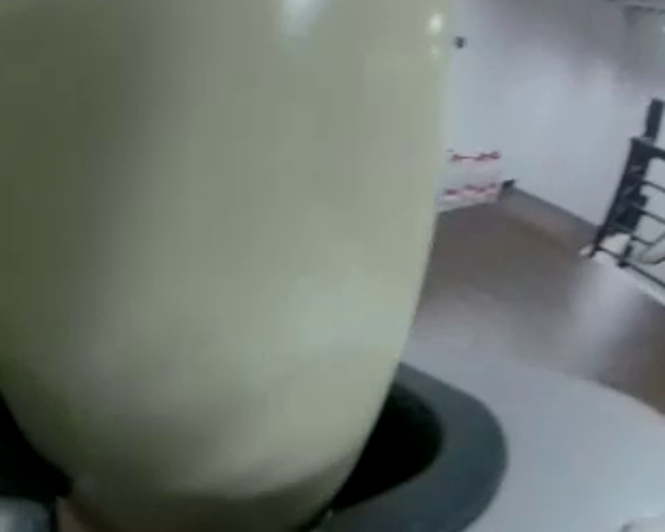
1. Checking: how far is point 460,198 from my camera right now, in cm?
279 cm.
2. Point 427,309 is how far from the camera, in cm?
59 cm.
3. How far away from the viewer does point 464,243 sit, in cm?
82 cm.
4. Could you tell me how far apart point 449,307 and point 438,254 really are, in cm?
17 cm.
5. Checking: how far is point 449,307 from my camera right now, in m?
0.61 m.
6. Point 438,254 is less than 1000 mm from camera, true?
Yes.
